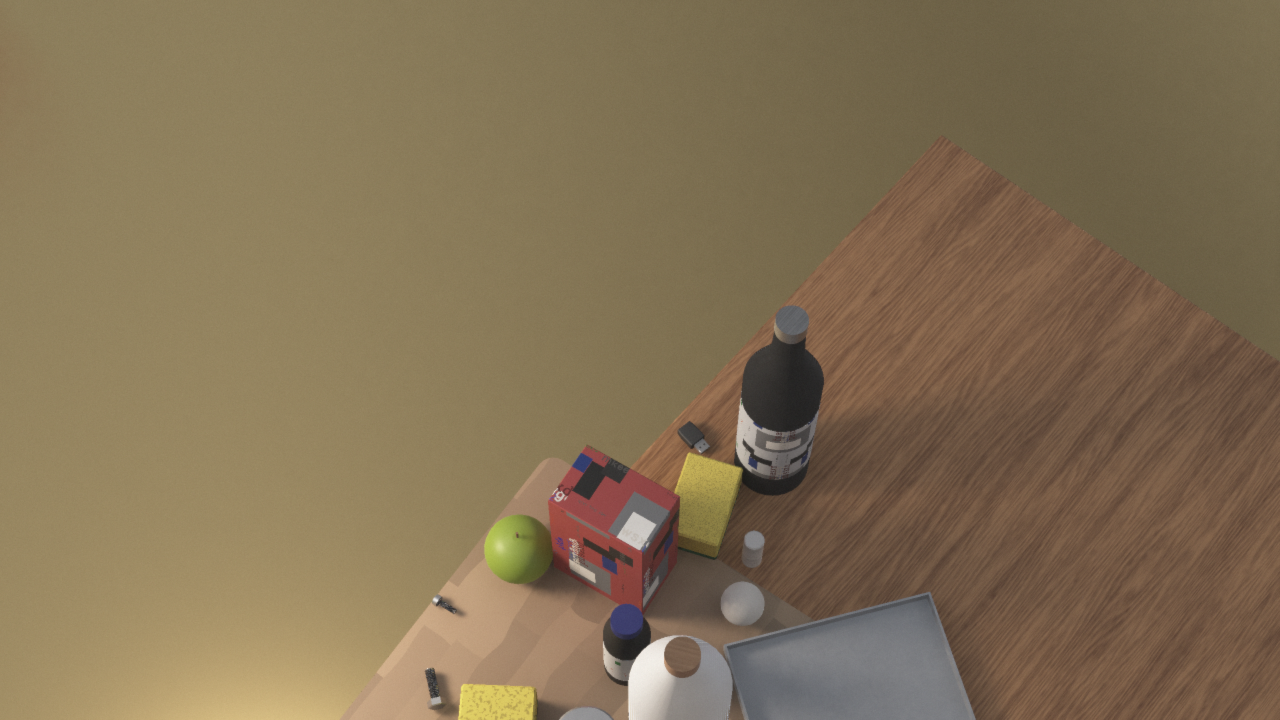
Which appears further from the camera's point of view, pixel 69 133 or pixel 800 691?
pixel 69 133

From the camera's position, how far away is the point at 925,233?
2.15 m

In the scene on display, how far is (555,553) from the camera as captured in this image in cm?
192.8

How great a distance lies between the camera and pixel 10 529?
104.56 inches

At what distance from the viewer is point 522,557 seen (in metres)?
1.91

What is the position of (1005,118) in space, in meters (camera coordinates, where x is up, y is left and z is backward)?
(0.363, -0.549, -2.968)

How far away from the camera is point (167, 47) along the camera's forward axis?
9.922 feet

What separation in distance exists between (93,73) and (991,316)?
61.16 inches

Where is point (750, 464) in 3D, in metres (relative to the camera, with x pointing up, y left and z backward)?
(-0.103, -0.109, -1.956)

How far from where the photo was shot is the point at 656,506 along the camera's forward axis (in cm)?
181.5

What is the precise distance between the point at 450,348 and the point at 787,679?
102.0 centimetres

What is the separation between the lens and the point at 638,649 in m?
1.83

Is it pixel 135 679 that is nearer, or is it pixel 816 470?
pixel 816 470

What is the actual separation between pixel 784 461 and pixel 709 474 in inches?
3.29

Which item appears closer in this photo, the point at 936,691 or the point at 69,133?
the point at 936,691

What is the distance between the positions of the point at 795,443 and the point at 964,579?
229 mm

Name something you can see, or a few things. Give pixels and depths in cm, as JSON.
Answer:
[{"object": "cylinder", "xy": [752, 549], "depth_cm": 192.2}, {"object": "ball", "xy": [742, 603], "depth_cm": 190.4}]

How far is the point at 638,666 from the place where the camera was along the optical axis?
65.45 inches
